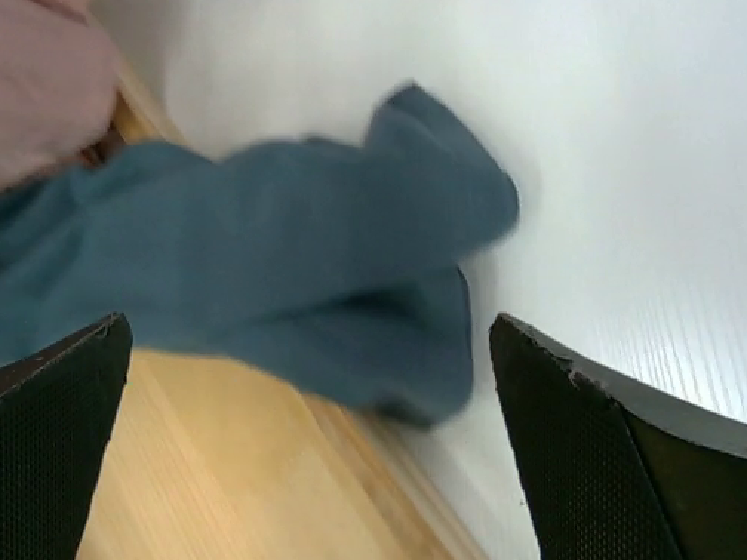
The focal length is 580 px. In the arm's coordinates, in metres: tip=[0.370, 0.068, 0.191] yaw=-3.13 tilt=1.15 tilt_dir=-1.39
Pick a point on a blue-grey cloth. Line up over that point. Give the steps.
Blue-grey cloth: pixel (301, 261)
Spot straight below the gripper: (410, 352)
Error right in the picture: about -0.047 m
Error up in the picture: about 0.042 m
Picture right, in the arm's axes = (cos(yaw), sin(yaw)) = (cos(-3.13), sin(-3.13)) = (-1.000, -0.012)
Picture up, in the arm's axes = (-sin(yaw), cos(yaw)) = (0.012, -1.000)
Move = error right * picture right + error up * picture up = -0.047 * (-1.000, -0.012) + 0.042 * (0.012, -1.000) = (0.048, -0.041) m
New position = tip + move = (0.370, 0.068) + (0.048, -0.041) = (0.418, 0.027) m
Length of the move = sqrt(0.048^2 + (-0.041)^2) = 0.063 m
Lined up before moving (within 0.02 m)? 0.063 >= 0.02, so no
